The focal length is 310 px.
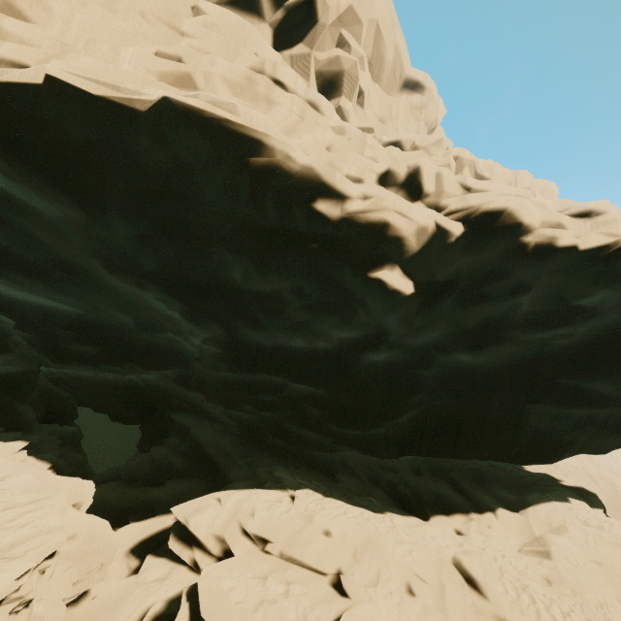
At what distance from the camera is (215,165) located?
5738 millimetres

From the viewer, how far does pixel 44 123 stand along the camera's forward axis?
5242 mm

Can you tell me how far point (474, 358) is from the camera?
10.3 m

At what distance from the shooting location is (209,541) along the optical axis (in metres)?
6.93

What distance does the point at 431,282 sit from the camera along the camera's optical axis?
24.8 feet

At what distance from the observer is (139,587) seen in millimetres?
6250

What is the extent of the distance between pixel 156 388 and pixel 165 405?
3.73ft

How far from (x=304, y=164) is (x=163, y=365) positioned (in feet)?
31.1

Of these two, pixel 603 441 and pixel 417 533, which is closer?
pixel 417 533

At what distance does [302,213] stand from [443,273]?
159 inches

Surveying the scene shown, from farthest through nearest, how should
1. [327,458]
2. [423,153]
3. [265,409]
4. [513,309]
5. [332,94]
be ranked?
[332,94]
[327,458]
[423,153]
[265,409]
[513,309]

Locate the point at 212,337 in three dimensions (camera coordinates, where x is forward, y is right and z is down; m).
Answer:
(9.29, -2.92, 0.80)

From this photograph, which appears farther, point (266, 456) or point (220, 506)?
point (266, 456)

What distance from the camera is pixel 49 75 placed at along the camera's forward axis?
479 cm

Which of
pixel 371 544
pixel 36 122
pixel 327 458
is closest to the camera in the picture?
pixel 36 122

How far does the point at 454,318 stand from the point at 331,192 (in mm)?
5349

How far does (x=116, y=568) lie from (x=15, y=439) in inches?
164

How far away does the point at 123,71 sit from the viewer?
6.84 m

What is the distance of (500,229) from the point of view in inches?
266

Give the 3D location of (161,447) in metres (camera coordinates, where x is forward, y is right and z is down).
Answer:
(11.65, -5.59, 5.15)

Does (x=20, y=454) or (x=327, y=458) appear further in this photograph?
(x=327, y=458)

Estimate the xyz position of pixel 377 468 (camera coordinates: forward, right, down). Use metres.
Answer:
(13.25, 2.88, 6.73)

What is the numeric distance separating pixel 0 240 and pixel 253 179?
20.5 feet
